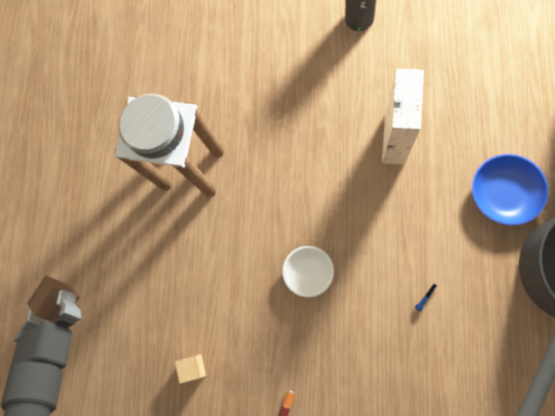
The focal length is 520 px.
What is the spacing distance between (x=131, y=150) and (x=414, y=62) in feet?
1.68

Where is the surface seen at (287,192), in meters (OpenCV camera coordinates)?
(0.017, -0.026, 0.887)

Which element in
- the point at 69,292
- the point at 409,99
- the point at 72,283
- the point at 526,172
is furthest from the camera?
the point at 72,283

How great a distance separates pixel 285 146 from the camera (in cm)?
90.4

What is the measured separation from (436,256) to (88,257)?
59.1cm

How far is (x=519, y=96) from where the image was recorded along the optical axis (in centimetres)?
87.5

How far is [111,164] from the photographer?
3.069 feet

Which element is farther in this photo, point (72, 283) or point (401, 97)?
point (72, 283)

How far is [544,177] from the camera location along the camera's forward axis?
81.7 centimetres

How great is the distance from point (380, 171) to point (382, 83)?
0.523 ft

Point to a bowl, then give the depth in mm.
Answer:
(308, 271), 852 mm

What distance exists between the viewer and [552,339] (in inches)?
27.77

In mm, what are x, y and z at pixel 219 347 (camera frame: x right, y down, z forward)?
(-94, 228, 847)

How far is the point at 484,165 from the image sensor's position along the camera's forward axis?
0.83m

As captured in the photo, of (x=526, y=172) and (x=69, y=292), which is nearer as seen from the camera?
(x=69, y=292)

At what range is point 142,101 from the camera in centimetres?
70.4

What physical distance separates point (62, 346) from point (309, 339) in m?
0.37

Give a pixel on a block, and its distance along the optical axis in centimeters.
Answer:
(48, 298), 77.2 centimeters

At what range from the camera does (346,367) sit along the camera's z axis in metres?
0.82
